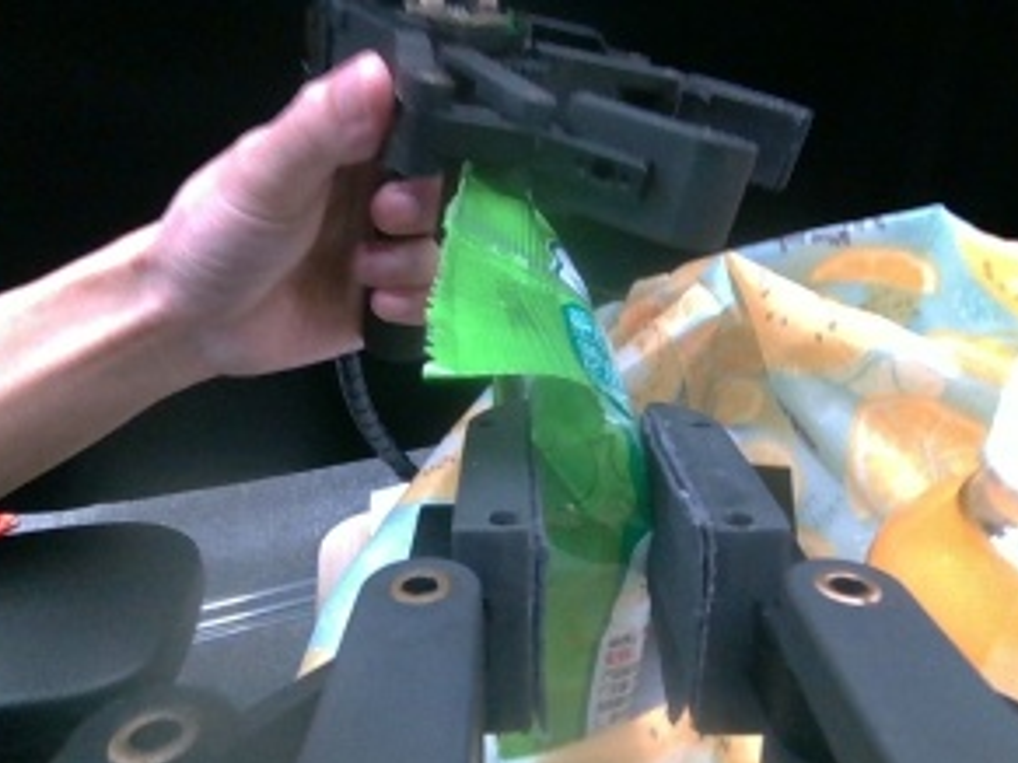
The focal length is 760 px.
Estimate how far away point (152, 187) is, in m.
1.052
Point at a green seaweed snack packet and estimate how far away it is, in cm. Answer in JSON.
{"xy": [512, 327], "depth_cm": 10.8}
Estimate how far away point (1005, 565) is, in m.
0.124
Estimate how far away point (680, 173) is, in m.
0.155
